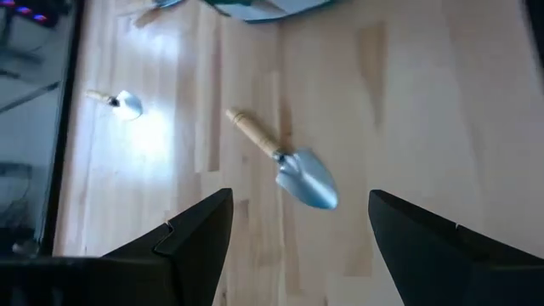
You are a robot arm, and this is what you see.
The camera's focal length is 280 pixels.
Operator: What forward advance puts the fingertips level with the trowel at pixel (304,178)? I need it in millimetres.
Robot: 166 millimeters
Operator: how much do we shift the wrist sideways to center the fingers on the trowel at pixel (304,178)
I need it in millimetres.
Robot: Right 21 millimeters
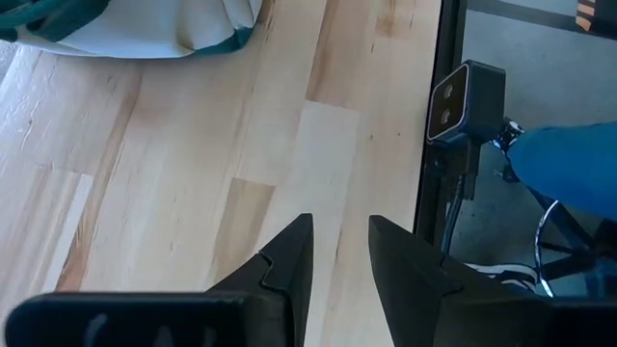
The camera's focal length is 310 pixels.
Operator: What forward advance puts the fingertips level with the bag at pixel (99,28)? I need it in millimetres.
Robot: 107 millimeters
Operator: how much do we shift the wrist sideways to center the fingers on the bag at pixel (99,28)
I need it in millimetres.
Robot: Left 137 millimeters
